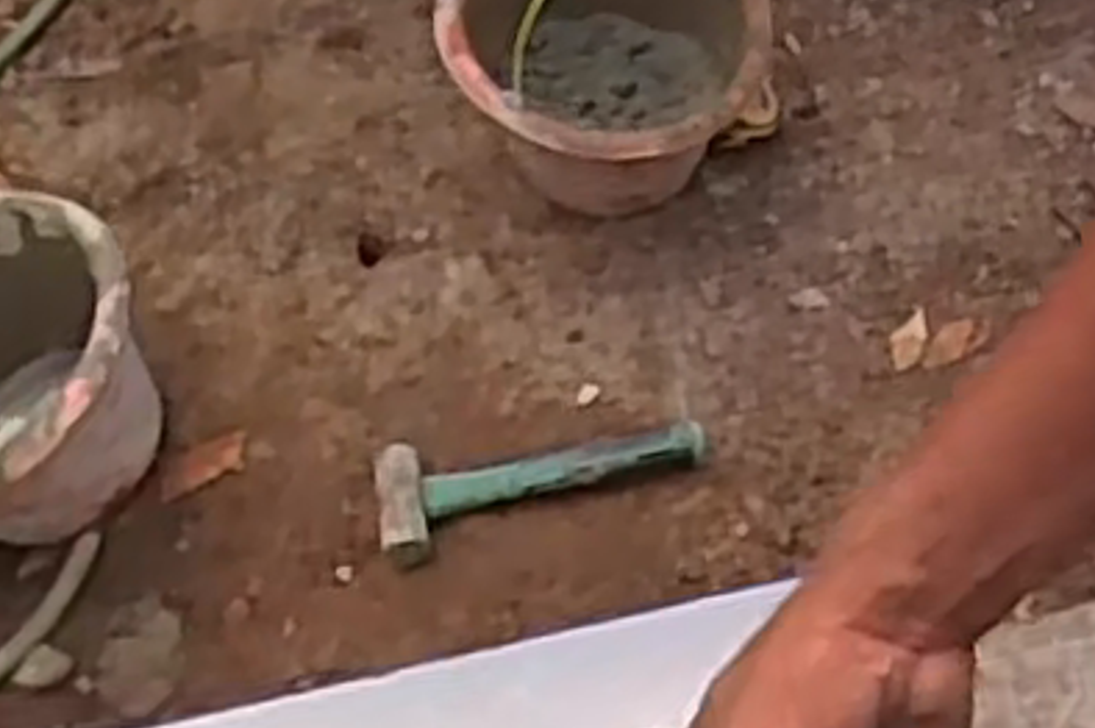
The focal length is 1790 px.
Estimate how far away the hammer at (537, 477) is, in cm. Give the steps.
Opposite edges: (373, 481), (706, 454)
Actual size parallel to the image plane ≈ 29.4 cm
Size in the image = √((706 − 373)² + (481 − 454)²) = 334 px
Distance = focal length × actual size / size in the image = 1790 × 29.4 / 334 = 157.6 cm
